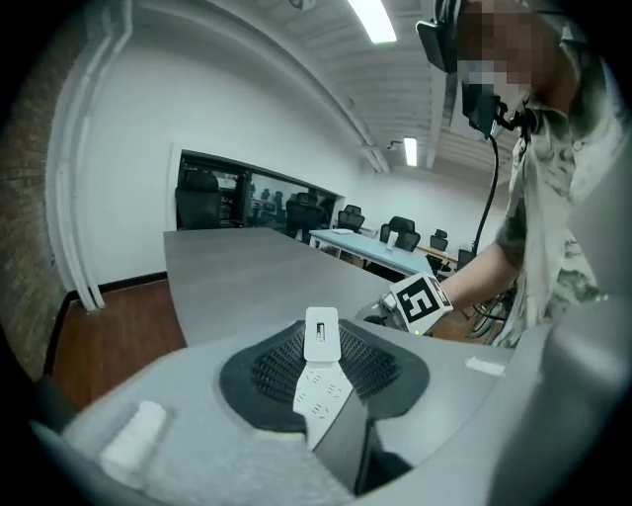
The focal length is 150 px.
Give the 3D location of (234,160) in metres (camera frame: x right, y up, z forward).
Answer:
(-0.899, 0.975, 1.360)

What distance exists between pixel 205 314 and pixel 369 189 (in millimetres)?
4139

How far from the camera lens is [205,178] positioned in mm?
1121

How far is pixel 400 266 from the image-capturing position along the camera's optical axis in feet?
3.334

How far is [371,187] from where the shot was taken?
361.8cm

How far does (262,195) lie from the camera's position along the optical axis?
6.481ft

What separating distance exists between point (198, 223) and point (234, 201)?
2.383 feet

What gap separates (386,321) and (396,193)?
3.896m

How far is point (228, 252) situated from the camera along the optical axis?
62.5 centimetres

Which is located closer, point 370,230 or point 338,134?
point 338,134

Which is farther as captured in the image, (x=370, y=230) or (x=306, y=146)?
(x=370, y=230)

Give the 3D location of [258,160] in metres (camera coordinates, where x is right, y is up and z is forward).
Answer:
(-0.705, 1.071, 1.560)

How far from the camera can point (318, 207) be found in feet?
5.987

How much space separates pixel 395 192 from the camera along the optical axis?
3315mm

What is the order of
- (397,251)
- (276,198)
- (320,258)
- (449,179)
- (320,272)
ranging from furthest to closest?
1. (449,179)
2. (276,198)
3. (397,251)
4. (320,258)
5. (320,272)

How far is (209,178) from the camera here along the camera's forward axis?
3.781 feet

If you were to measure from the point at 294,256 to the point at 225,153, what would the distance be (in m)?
1.409
